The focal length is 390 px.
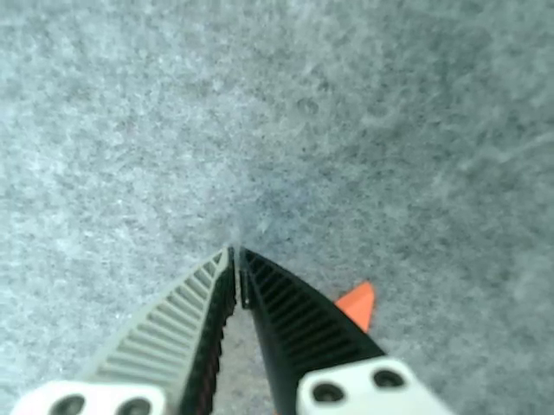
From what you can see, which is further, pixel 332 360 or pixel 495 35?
pixel 495 35

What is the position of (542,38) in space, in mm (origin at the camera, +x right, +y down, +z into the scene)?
(71, -45, 103)

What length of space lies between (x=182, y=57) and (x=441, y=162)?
79 millimetres

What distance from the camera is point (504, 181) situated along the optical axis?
11.8cm

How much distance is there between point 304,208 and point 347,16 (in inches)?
2.12

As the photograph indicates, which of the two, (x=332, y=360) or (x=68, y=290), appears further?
(x=68, y=290)

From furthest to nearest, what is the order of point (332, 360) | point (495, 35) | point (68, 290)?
point (68, 290) > point (495, 35) > point (332, 360)

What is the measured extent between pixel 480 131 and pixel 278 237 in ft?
0.218

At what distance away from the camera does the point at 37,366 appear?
0.458 ft

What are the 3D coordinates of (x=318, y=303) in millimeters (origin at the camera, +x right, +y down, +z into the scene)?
(11, 23, 96)

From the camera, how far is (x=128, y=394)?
0.220 ft

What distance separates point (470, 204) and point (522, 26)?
5.0 cm

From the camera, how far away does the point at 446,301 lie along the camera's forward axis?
0.438ft

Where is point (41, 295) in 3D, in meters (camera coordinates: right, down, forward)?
(-0.077, 0.028, 0.129)

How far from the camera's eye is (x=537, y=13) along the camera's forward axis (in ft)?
0.331

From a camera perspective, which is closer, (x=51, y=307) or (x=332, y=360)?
(x=332, y=360)

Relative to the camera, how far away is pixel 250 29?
0.102 meters

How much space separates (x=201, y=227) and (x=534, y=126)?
0.102 metres

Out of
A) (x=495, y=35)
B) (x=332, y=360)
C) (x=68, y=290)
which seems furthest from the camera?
(x=68, y=290)

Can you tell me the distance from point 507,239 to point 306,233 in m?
0.064

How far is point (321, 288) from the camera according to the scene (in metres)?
0.131

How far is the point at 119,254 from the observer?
12.4 centimetres

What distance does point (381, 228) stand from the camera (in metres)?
0.123
